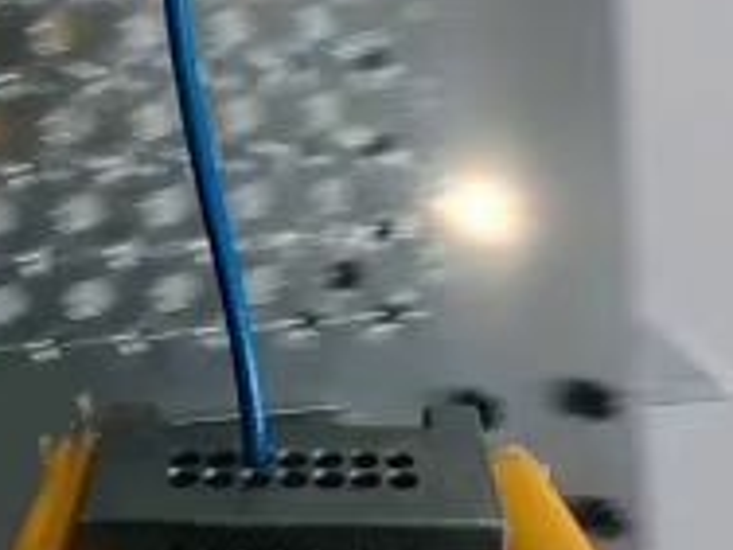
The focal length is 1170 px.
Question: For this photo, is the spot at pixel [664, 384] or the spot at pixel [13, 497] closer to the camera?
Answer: The spot at pixel [13, 497]

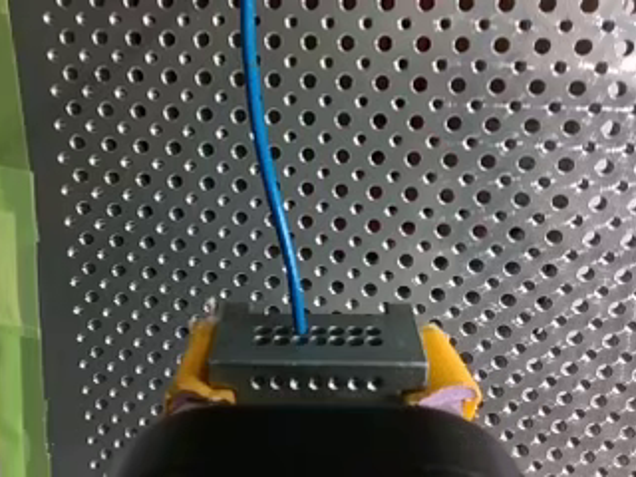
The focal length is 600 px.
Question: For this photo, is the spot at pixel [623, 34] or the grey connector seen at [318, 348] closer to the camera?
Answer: The grey connector seen at [318, 348]

